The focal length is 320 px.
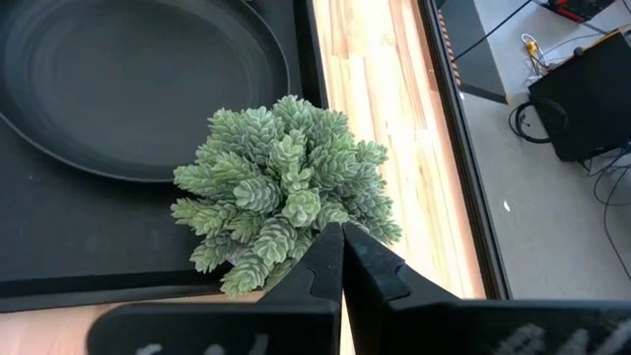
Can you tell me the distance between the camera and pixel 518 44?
2.47m

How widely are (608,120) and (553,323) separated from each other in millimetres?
2441

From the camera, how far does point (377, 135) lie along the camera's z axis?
40.8 cm

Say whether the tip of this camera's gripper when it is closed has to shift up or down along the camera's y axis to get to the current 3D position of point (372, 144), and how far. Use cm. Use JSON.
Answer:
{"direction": "up", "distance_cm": 4.3}

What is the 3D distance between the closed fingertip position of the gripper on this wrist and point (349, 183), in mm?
85

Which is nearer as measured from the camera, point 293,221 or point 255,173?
point 293,221

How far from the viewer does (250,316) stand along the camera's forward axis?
3.5 cm

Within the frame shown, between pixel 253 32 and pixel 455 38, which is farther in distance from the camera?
pixel 455 38

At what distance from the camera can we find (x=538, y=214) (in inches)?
70.17

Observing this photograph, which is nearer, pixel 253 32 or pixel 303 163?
pixel 303 163

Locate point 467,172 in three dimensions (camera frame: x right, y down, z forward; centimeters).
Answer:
(21.1, -1.1, 43.4)

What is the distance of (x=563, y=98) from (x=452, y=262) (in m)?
2.21

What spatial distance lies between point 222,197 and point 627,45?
2409 millimetres

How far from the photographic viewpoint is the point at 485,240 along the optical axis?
15.66 inches

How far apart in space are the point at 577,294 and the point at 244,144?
2.14 metres

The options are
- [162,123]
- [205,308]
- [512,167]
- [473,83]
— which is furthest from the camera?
[473,83]

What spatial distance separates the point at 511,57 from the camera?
7.714 feet

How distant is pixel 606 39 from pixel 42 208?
253.6cm

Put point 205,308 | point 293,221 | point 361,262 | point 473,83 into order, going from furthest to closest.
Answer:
point 473,83, point 293,221, point 361,262, point 205,308

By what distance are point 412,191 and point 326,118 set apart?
219 millimetres

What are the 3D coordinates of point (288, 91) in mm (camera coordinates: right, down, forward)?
(-26, -95, 339)

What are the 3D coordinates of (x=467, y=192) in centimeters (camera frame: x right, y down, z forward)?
(20.8, 1.7, 42.7)

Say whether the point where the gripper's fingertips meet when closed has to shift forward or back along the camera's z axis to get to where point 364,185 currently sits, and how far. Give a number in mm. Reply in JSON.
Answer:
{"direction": "forward", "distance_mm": 84}

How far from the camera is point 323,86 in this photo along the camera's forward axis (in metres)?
0.38

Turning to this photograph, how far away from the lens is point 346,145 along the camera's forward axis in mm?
202

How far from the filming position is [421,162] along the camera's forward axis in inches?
16.60

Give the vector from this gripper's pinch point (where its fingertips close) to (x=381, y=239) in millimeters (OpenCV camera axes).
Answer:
(37, 23, 115)
